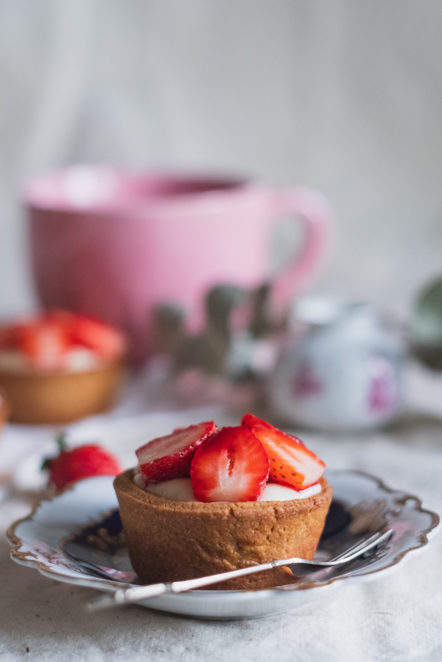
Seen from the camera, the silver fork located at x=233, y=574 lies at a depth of 37.6 cm.
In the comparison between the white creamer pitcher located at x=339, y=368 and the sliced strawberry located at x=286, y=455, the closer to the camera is the sliced strawberry.
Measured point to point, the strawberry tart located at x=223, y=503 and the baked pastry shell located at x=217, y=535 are 1.1 cm apart.
